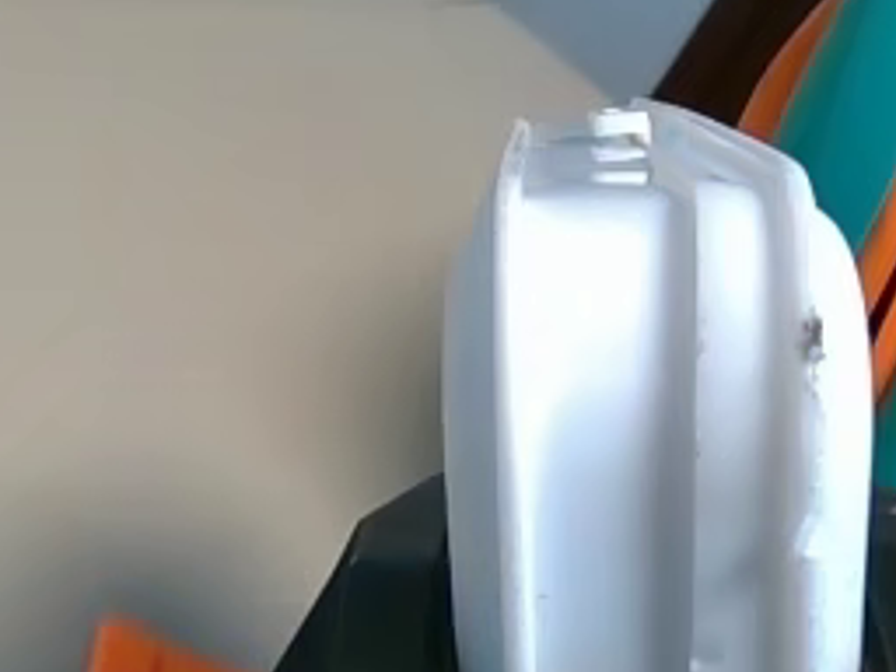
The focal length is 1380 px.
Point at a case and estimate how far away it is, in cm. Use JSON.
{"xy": [663, 561], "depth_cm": 8.8}
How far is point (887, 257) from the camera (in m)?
0.314
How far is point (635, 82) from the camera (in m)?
2.541
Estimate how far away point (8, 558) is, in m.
0.320
